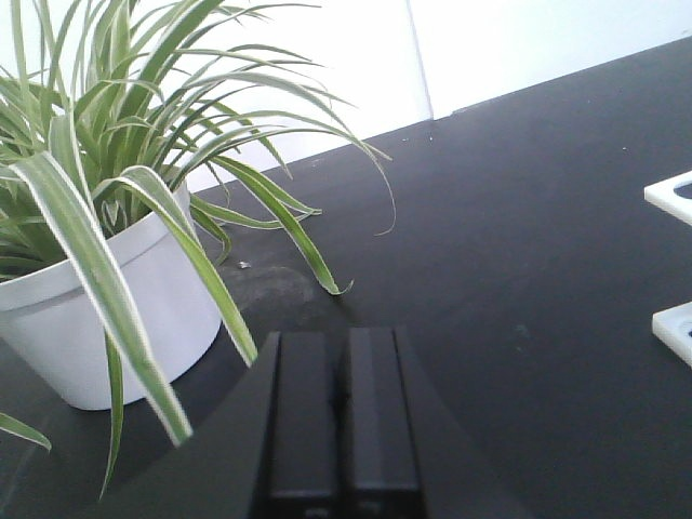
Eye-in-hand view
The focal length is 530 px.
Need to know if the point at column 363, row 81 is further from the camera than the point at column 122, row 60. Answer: Yes
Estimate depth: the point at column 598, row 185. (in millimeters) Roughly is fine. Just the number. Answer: 473
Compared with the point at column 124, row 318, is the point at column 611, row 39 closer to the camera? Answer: No
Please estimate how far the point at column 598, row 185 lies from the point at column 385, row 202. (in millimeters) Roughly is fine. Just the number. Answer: 200
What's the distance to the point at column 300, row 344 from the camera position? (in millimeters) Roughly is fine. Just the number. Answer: 110
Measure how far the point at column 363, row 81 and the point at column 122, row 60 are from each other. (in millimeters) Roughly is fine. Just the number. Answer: 439
